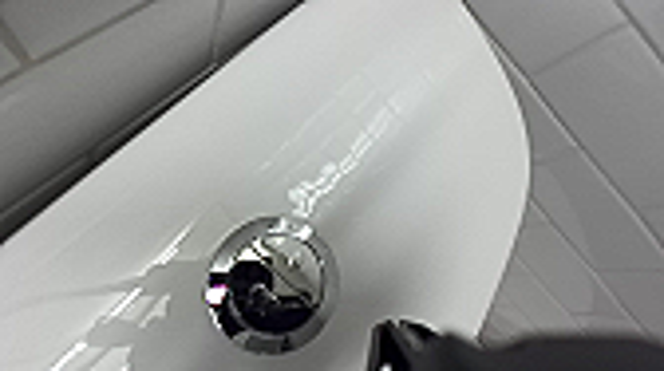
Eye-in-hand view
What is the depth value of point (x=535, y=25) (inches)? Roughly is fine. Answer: roughly 11in
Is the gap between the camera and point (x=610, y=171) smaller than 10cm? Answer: no
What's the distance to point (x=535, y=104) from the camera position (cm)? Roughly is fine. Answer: roughly 31cm
